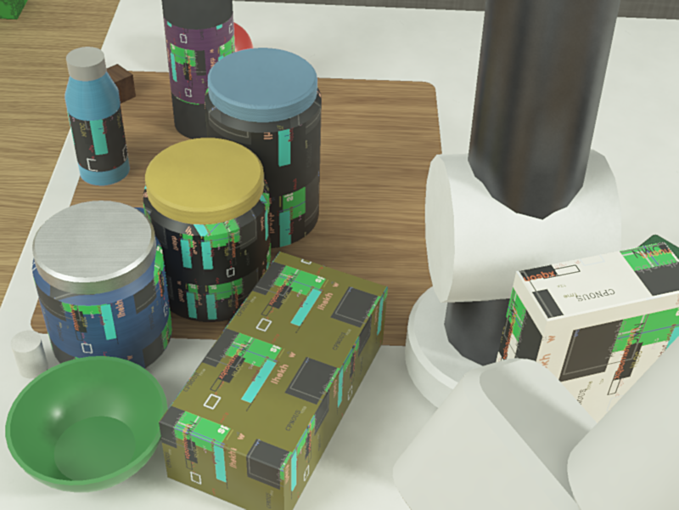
camera to pixel 357,270 distance pls
Use a full sentence.
Answer:
From the lens, pixel 357,270 is about 764 mm away.
What's the z-distance of the jar at 273,128 from the camera? Use a full sentence.
Answer:
The jar at 273,128 is at a depth of 693 mm.
Please tell me whether pixel 6,105 or the bowl at 86,423 is farther from the camera. Use a full sentence.
Answer:
In this photo, of pixel 6,105 and the bowl at 86,423, the more distant one is pixel 6,105.
